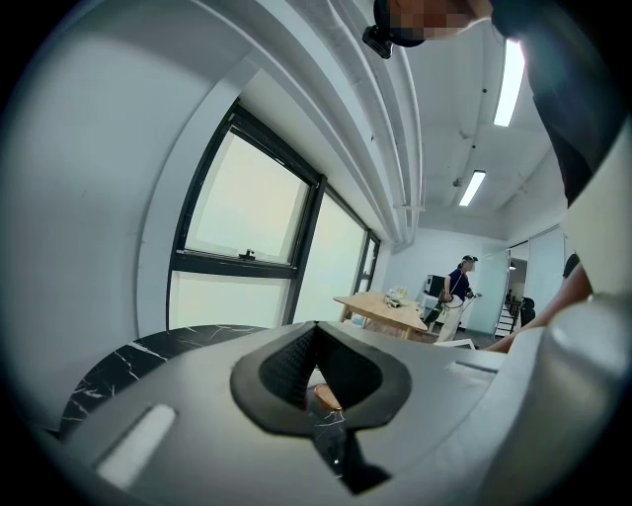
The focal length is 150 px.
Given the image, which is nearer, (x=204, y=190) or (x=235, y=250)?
(x=204, y=190)

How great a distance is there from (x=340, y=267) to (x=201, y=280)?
1659 millimetres

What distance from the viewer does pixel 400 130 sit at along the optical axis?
84.8cm

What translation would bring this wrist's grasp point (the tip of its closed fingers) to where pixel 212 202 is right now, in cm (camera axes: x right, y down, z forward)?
(-57.0, -31.3, 59.7)

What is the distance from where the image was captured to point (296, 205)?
120.7cm

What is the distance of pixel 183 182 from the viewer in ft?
1.076

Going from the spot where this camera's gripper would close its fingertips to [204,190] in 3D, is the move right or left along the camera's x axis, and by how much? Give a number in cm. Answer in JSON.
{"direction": "left", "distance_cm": 59.2}

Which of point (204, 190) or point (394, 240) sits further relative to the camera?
point (394, 240)

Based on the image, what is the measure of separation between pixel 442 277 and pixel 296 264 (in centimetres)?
373.3

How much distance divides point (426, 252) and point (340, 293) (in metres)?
2.911

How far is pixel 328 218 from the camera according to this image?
63.07 inches

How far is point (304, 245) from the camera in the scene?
1.223 metres

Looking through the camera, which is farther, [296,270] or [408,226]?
[408,226]

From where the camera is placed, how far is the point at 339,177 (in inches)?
49.15

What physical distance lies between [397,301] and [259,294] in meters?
1.352

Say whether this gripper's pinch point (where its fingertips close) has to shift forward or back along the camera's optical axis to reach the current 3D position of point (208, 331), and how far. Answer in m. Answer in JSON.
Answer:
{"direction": "forward", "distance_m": 0.311}

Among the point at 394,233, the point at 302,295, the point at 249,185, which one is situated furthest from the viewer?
the point at 394,233

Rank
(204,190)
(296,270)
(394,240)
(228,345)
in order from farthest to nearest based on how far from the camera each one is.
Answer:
(394,240), (296,270), (204,190), (228,345)

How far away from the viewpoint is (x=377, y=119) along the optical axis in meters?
0.725

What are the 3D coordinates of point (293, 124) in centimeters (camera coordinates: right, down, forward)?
(-12.6, -74.3, 72.6)

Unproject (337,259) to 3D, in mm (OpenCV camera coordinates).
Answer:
(290, 134, 1927)

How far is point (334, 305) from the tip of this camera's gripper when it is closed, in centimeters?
215.3

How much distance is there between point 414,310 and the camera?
1323mm

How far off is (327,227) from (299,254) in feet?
1.767

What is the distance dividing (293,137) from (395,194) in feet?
4.438

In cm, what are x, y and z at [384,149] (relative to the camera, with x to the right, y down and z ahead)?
(54.6, -78.2, 98.1)

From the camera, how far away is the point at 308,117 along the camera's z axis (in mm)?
660
